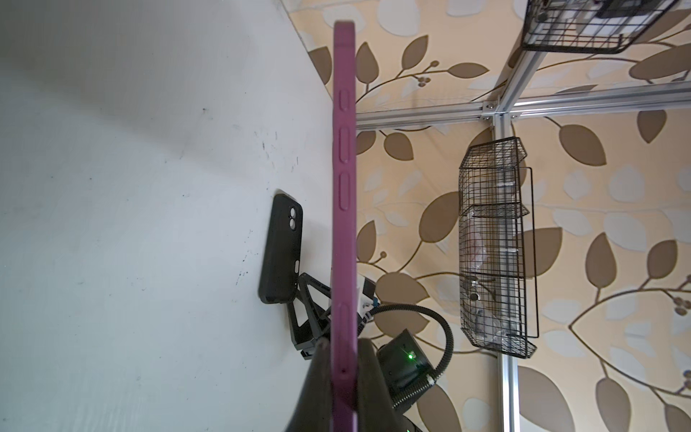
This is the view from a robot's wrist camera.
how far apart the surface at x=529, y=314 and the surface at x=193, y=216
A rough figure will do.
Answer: 0.66 m
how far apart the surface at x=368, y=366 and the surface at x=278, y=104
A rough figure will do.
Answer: 0.37 m
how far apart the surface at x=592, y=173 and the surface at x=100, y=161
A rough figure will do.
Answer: 0.83 m
